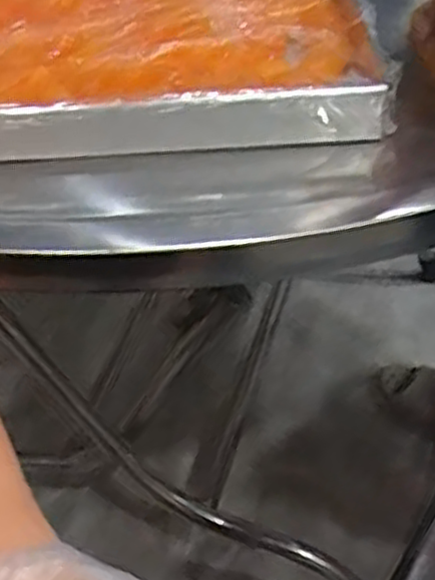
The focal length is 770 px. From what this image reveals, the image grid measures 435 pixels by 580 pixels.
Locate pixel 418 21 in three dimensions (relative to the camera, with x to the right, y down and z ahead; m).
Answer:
(0.162, -0.216, 0.653)

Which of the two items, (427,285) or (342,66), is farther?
(427,285)

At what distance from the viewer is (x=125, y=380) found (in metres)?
1.51

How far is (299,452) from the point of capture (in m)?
1.36

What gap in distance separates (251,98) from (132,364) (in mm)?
1055

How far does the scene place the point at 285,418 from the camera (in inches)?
55.65

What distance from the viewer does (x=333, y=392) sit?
4.659 ft

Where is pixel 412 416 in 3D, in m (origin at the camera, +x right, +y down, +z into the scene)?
(0.333, 0.218, 1.327)

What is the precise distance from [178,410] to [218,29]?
73.9 cm

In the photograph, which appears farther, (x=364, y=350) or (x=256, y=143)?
(x=364, y=350)

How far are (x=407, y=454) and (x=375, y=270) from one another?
0.49 metres

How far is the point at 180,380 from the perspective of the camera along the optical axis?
3.974 feet

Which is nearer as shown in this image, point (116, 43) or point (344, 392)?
point (116, 43)

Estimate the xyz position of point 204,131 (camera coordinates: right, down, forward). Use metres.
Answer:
(-0.008, -0.102, 0.513)

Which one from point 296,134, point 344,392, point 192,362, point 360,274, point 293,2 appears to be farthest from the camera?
point 360,274

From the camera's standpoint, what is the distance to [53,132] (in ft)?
1.71

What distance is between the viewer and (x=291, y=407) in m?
1.43

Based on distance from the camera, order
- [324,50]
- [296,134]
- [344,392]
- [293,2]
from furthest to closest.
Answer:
[344,392] → [293,2] → [324,50] → [296,134]

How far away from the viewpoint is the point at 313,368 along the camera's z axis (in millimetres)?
1473

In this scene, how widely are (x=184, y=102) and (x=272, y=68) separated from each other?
4.27 inches

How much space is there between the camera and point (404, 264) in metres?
1.66

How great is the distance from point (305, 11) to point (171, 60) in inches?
5.18

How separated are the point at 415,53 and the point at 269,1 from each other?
13.7 cm
